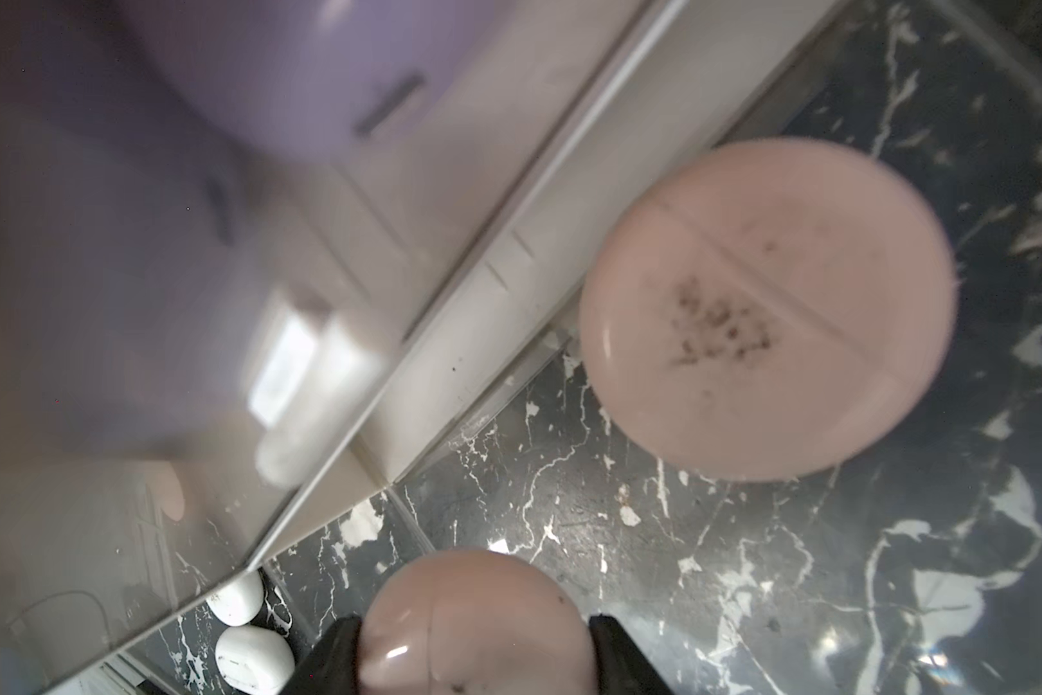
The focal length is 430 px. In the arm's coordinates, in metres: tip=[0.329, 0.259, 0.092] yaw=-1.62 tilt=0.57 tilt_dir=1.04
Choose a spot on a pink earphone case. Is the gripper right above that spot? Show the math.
Pink earphone case: pixel (472, 662)
Going straight down, the gripper lands at: (478, 636)
Error right in the image ≈ 0.008 m
Error up in the image ≈ 0.010 m, ignoring height (the point only appears below the landing spot because of the viewpoint)
Image right, in the arm's axes = (cos(yaw), sin(yaw)) = (cos(-1.62), sin(-1.62)) = (-0.049, -0.999)
Image up, in the arm's axes = (-sin(yaw), cos(yaw)) = (0.999, -0.049)
Move = error right × image right + error up × image up = 0.008 × (-0.049, -0.999) + 0.010 × (0.999, -0.049) = (0.010, -0.008) m
Target = tip + move = (0.329, 0.259) + (0.010, -0.008) = (0.339, 0.251) m
Length of the move = √(0.010² + (-0.008)²) = 0.013 m
Lined up (within 0.02 m)? 0.013 < 0.02, so yes
